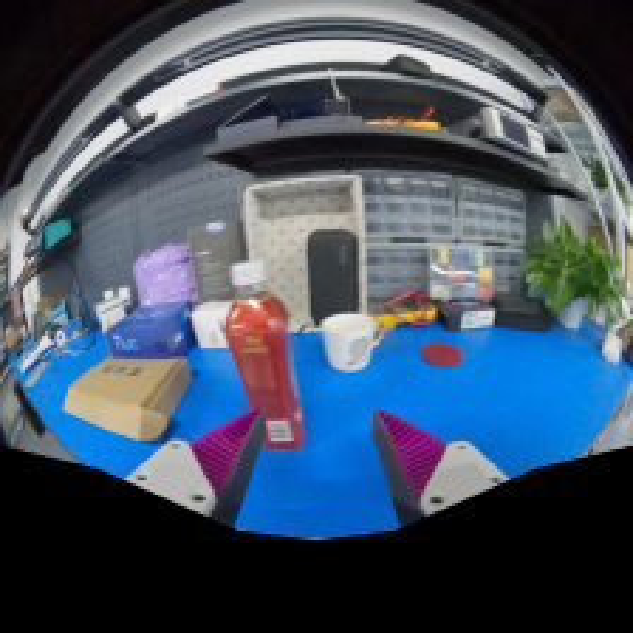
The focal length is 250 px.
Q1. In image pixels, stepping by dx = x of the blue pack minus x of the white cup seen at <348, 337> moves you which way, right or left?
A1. left

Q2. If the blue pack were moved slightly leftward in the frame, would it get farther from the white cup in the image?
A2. yes

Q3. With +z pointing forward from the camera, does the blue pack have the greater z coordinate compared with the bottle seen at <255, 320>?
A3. yes

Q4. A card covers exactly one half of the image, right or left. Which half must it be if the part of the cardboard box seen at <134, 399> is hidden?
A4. left

